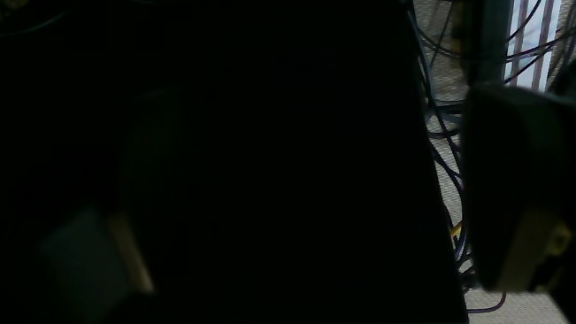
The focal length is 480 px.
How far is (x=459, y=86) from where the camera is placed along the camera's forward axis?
681 mm

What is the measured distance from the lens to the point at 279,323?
0.245 meters

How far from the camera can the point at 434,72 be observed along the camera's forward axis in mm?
674

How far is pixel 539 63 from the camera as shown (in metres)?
0.611

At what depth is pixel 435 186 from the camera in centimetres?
29.6

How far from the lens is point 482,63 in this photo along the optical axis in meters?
0.609
